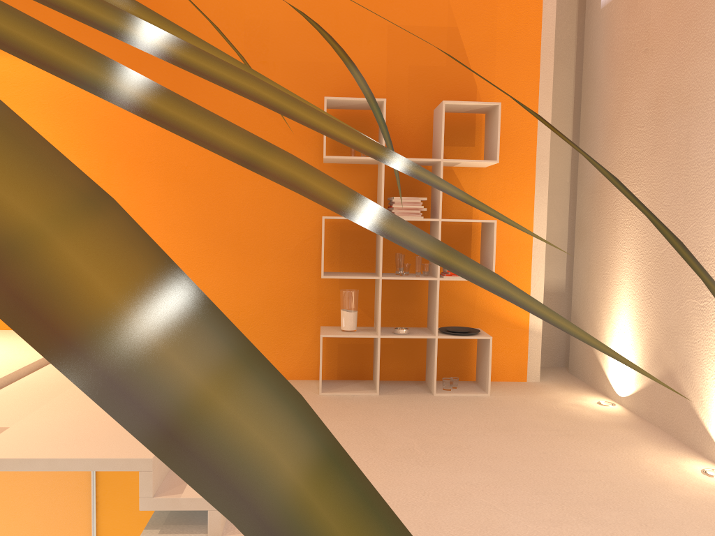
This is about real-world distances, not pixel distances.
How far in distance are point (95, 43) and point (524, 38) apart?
121 inches

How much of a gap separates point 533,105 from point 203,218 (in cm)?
255

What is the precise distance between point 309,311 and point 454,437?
1.57m

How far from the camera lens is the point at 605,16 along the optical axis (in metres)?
4.48

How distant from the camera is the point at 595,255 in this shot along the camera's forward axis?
15.0ft

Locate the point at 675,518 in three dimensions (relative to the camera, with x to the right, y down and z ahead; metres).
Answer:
(1.30, 1.02, 2.53)

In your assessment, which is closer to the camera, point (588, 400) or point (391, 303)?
point (588, 400)

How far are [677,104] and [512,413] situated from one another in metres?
2.07

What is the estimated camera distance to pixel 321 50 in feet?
14.6

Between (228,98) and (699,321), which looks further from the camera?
(228,98)

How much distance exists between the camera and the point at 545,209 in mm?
4612

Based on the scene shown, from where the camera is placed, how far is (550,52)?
4.53 meters

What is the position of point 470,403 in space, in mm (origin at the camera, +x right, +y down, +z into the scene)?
(750, 898, 4094)

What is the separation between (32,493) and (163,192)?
6.90 feet

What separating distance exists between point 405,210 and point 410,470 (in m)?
1.83

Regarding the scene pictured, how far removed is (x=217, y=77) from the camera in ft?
0.83

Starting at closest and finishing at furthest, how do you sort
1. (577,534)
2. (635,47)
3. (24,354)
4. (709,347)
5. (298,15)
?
(577,534)
(709,347)
(24,354)
(635,47)
(298,15)

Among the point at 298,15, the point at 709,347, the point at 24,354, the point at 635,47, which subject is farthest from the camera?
the point at 298,15

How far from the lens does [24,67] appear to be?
14.2 ft

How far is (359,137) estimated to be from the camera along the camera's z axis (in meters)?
0.30

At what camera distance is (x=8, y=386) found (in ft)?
10.4

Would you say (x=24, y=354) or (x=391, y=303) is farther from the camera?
(x=391, y=303)

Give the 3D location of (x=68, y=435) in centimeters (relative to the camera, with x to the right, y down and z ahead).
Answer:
(-116, 67, 249)
